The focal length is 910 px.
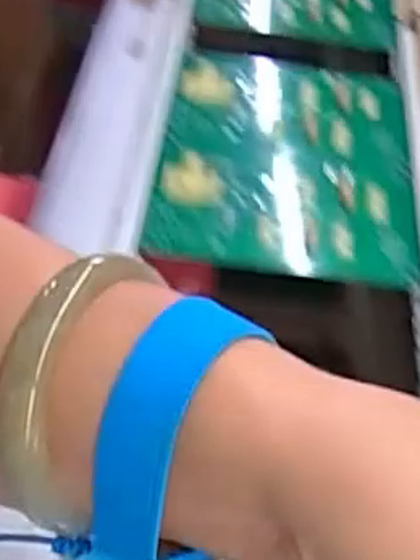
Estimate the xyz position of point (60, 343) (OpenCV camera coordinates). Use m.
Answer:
(-0.035, 0.014, 0.219)

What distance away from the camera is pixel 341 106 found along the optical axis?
0.519 metres

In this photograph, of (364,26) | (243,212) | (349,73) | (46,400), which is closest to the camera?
(46,400)

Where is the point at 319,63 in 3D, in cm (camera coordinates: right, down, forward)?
(6.9, -13.7, 56.4)

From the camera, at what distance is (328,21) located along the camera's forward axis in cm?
58.8

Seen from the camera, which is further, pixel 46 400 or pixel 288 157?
pixel 288 157

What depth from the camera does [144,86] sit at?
0.504 m

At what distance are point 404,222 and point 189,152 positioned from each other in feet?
0.389

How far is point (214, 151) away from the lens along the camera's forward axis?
485 millimetres

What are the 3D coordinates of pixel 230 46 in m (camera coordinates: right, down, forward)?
(0.012, -0.146, 0.558)

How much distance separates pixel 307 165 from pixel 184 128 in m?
0.072

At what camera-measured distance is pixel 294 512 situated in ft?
0.612

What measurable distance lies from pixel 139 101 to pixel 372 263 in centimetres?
16.3

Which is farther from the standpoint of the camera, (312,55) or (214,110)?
(312,55)

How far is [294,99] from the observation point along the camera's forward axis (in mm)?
527

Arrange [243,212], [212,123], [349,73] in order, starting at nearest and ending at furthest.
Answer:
[243,212]
[212,123]
[349,73]

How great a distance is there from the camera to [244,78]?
0.532 metres

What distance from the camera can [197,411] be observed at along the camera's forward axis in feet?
0.662

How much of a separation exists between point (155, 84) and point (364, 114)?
0.399 ft

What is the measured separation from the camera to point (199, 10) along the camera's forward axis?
1.930ft

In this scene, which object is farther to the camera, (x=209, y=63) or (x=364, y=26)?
(x=364, y=26)

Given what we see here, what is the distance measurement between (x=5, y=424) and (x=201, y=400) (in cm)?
4.9

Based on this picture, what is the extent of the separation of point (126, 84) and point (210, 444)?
339 mm
